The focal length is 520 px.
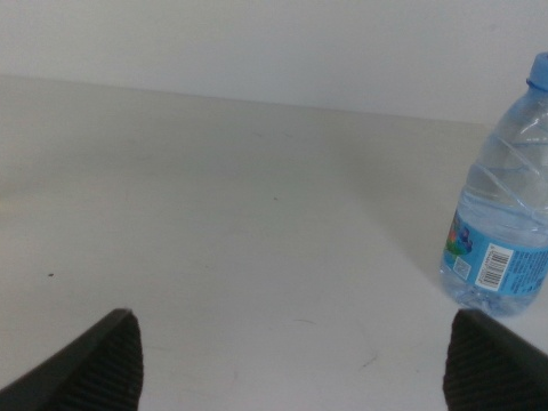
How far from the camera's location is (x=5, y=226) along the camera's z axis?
15.05 inches

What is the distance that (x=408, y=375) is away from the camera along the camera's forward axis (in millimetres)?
300

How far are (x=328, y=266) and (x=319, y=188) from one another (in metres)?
0.11

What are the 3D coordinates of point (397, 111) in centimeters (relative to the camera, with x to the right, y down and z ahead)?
(14.9, -11.4, 62.4)

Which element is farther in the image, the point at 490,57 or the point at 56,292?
the point at 490,57

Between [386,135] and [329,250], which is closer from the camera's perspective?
[329,250]

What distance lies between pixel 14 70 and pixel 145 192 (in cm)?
31.7

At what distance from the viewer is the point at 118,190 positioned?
43.4 centimetres

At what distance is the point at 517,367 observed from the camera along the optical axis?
90mm

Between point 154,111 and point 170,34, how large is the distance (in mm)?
93

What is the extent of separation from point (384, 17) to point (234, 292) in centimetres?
37.2

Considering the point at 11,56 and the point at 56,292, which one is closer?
the point at 56,292

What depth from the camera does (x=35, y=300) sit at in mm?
324

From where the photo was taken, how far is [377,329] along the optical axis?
0.33 metres

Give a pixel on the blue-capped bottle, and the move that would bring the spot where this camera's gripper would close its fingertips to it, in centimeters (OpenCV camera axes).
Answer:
(516, 188), offset (13.4, -4.1, 18.1)

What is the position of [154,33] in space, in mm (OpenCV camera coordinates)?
(-136, -196, 589)

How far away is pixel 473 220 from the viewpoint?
0.32m

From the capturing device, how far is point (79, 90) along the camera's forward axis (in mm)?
597
